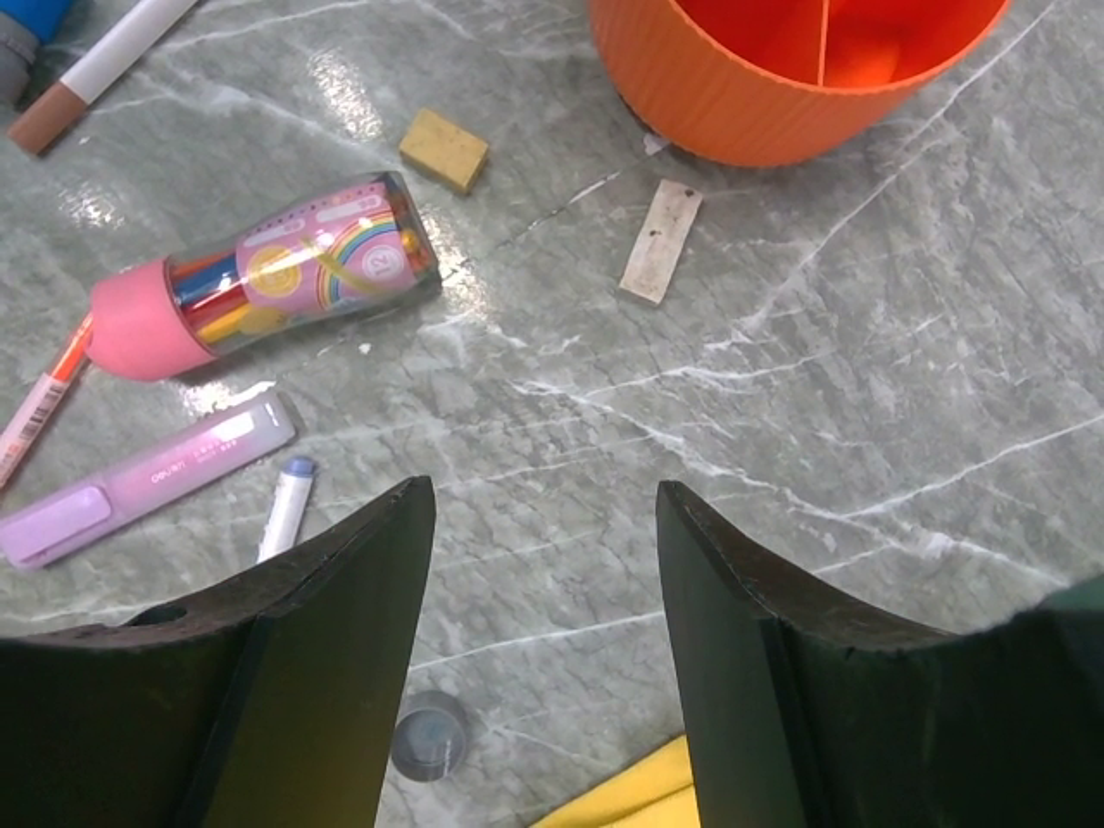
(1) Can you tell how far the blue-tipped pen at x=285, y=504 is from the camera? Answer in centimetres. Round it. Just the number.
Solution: 28
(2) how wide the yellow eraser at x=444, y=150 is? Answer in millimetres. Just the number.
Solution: 34
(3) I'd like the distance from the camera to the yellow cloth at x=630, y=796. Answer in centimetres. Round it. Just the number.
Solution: 29
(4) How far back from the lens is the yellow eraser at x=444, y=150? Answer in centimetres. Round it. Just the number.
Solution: 29
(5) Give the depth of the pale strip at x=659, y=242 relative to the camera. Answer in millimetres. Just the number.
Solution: 299
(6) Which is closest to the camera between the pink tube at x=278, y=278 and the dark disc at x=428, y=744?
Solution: pink tube
